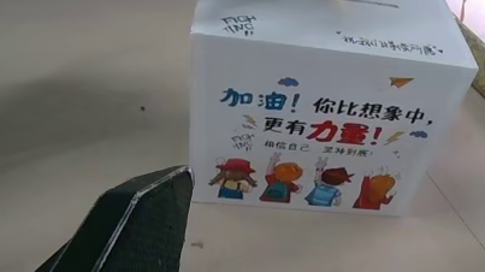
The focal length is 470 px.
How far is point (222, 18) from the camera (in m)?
0.28
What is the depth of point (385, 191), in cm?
35.9
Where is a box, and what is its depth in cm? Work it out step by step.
Position in the image: (325, 98)
Edge pixels: (192, 70), (465, 92)
Span in pixels = √((465 − 192)² + (92 − 70)²) = 274 px
True span ≈ 17.4 cm
Depth = focal length × true span / span in pixels = 470 × 17.4 / 274 = 29.8 cm
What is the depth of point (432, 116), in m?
0.31
